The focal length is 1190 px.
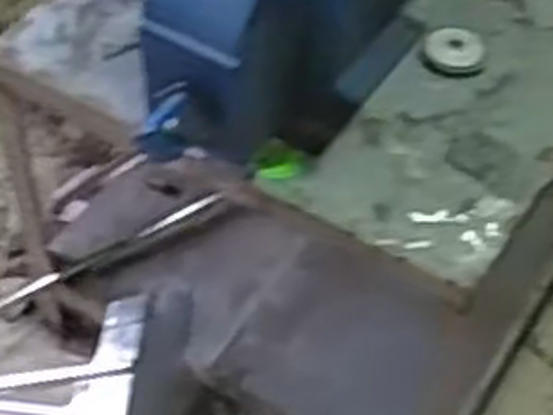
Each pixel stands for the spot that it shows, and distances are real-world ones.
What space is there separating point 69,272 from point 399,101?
55.2 centimetres

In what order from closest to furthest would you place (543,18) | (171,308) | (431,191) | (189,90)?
(189,90)
(431,191)
(543,18)
(171,308)

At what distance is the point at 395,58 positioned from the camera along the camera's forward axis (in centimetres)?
131.0

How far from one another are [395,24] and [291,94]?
0.676ft

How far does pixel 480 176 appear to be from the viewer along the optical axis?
4.075 feet

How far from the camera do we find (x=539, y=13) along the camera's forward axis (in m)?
1.420

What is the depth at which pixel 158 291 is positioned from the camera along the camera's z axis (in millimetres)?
1578

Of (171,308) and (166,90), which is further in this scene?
(171,308)

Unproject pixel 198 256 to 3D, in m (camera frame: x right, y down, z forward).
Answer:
(-0.106, 0.066, 1.618)

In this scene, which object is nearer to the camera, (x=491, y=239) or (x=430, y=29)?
(x=491, y=239)

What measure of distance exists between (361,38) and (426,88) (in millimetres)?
88

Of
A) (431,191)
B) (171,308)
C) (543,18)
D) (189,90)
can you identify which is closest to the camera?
(189,90)

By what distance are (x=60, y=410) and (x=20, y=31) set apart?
16.91 inches

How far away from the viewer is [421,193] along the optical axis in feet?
4.136

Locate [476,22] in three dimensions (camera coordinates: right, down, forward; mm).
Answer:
(226, -209, 1362)

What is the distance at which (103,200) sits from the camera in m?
1.702

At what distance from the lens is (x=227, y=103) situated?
3.645 feet

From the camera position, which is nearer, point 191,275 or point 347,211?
point 347,211

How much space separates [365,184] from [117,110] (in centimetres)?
30.0

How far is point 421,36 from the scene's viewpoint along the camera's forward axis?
1.343 metres

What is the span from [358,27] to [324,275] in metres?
0.443

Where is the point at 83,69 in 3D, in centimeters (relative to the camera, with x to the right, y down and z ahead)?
(-21.4, -15.4, 131.6)

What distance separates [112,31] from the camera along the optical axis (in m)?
1.351
